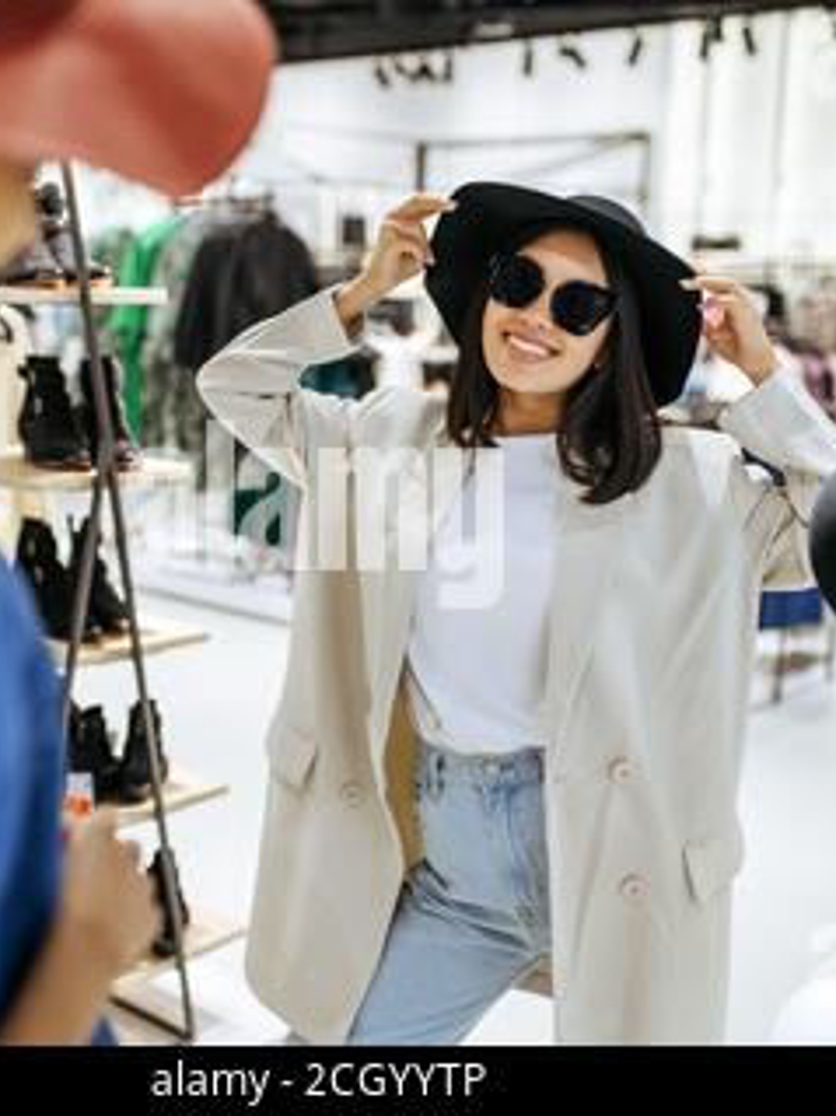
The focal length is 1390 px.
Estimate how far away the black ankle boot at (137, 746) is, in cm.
258.4
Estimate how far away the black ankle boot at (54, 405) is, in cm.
250.0
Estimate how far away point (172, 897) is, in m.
2.56
